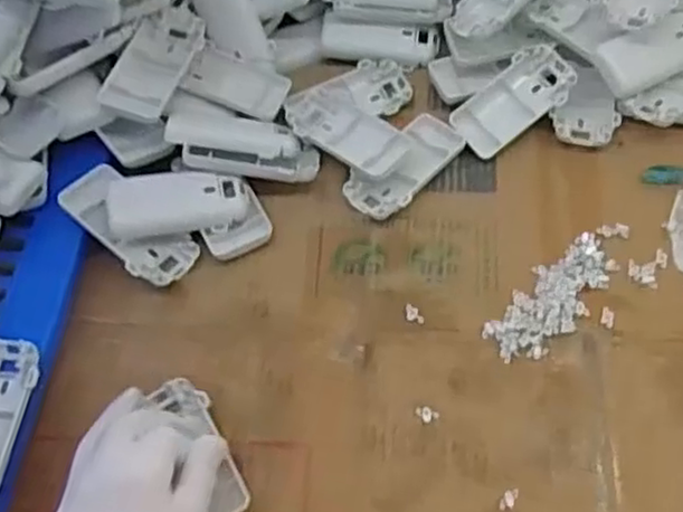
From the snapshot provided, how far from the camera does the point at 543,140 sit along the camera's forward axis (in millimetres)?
568

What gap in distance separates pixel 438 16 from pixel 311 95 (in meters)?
0.120

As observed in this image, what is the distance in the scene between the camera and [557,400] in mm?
477

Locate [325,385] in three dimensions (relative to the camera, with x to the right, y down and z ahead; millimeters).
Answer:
(-10, 84, 503)

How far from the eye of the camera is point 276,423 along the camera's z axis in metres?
0.496

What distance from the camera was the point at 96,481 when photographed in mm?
424

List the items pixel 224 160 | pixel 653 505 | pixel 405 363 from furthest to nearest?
pixel 224 160 → pixel 405 363 → pixel 653 505

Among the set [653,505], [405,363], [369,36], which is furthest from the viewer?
[369,36]

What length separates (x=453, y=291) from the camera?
521 millimetres

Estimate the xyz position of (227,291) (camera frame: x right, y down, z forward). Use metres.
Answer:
(-0.078, 0.024, 0.544)

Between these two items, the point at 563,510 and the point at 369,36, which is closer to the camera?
the point at 563,510

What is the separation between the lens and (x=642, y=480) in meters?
0.449

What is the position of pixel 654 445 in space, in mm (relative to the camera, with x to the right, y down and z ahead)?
(191, 116, 457)

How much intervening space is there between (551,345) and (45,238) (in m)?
0.349

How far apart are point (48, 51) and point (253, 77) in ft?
0.470

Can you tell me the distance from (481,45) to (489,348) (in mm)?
236

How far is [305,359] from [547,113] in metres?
0.252

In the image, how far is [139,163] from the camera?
0.567 m

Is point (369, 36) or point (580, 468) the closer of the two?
point (580, 468)

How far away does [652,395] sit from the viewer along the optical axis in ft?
1.549

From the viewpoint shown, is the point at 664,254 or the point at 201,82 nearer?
the point at 664,254

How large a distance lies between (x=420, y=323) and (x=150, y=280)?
7.28 inches

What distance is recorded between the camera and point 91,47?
0.555 m
